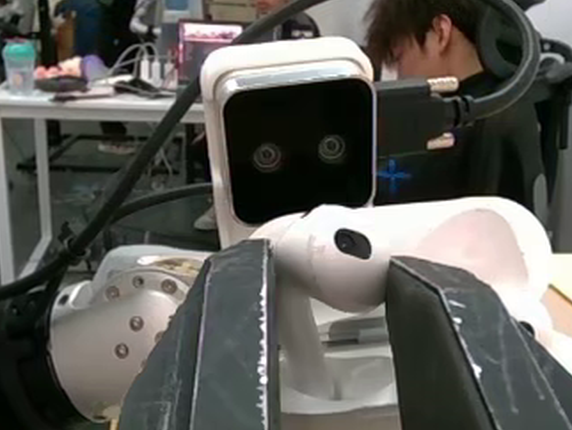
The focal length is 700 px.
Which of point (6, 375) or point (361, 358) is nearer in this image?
point (361, 358)

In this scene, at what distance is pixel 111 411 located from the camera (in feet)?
0.91

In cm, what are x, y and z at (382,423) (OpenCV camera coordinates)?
(1.5, 3.3, 11.0)

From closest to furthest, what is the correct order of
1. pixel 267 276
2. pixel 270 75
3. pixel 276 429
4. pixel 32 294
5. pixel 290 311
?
pixel 276 429 < pixel 267 276 < pixel 290 311 < pixel 270 75 < pixel 32 294

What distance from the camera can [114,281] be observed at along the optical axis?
0.850 feet

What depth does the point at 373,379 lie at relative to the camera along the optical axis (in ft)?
0.37

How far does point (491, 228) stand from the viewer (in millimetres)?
121

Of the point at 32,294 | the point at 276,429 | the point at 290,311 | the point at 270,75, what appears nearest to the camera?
the point at 276,429

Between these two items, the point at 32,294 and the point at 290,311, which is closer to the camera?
the point at 290,311

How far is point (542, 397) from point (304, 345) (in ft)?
0.17

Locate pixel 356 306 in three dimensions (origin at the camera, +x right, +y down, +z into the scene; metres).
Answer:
(0.010, 0.013, 0.102)

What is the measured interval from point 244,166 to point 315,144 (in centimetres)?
2.0

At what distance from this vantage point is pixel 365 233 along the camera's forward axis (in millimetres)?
104

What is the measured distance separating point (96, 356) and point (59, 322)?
0.02 meters

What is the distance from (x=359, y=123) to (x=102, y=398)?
157 mm

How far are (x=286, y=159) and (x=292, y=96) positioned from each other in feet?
0.06

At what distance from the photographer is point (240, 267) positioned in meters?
0.08

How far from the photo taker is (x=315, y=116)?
0.18 metres

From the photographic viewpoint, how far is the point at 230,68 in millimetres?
184

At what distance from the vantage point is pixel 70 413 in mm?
277

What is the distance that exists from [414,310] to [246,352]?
0.03 meters

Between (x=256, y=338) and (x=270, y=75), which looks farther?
(x=270, y=75)

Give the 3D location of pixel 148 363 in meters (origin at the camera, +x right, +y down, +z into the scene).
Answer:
(-0.014, 0.015, 0.069)
